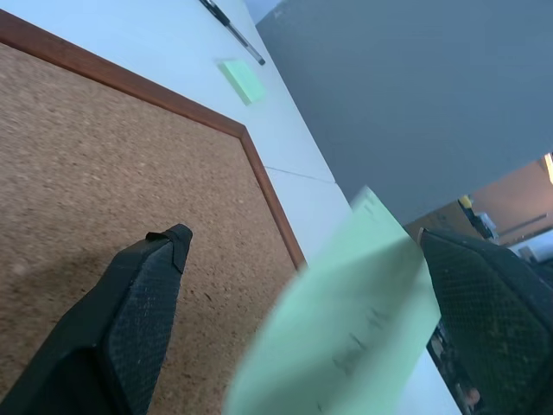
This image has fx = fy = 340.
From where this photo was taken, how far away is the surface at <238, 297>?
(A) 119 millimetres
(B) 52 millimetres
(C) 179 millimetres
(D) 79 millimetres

C

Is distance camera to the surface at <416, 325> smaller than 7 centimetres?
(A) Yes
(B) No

B

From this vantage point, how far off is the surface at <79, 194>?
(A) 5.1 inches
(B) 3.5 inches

A

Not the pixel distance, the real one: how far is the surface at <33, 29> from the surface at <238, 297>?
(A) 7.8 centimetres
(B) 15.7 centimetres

B

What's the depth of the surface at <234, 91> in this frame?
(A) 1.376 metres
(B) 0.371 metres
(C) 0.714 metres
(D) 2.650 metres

B

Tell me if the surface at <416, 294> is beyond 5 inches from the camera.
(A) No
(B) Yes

A

